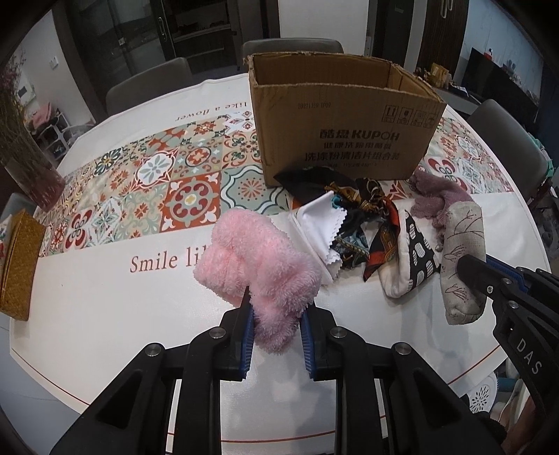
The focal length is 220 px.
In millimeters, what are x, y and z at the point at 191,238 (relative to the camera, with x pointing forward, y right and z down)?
(269, -113, 1)

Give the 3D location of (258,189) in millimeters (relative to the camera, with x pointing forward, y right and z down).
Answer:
(301, -27, -69)

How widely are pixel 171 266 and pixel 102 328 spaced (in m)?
0.15

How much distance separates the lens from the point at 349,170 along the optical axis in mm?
274

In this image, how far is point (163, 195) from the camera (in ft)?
1.02

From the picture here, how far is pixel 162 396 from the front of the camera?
1.95 inches

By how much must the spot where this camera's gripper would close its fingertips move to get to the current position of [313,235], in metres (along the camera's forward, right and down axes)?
(0.070, 0.035, -0.037)

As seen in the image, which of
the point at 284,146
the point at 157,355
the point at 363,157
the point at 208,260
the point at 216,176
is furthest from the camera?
the point at 216,176

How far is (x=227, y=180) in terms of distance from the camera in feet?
1.03

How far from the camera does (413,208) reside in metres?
0.26

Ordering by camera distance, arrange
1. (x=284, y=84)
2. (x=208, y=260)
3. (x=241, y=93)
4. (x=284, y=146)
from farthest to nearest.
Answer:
1. (x=241, y=93)
2. (x=284, y=146)
3. (x=284, y=84)
4. (x=208, y=260)

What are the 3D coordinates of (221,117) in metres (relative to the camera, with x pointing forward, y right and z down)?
(0.413, -0.124, -0.268)

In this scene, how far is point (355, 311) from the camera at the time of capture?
0.21 meters

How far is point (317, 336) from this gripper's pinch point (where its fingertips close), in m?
0.06

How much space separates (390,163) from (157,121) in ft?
1.83

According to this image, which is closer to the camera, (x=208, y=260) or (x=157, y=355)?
(x=157, y=355)

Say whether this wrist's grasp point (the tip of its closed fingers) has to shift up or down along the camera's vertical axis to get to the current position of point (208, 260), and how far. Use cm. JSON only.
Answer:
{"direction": "up", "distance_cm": 2.2}

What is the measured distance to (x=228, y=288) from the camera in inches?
4.44

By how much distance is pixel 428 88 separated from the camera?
18.3 cm

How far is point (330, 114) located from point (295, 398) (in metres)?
0.29

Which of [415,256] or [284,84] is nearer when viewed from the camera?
[284,84]

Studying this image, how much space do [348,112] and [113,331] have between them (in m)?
0.39

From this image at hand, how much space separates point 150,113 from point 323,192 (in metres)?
0.60

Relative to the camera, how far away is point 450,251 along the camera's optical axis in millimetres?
123

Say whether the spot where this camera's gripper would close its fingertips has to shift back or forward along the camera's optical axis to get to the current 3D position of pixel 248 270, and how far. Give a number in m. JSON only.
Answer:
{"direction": "back", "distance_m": 0.023}

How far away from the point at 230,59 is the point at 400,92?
350.9cm

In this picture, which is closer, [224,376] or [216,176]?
[224,376]
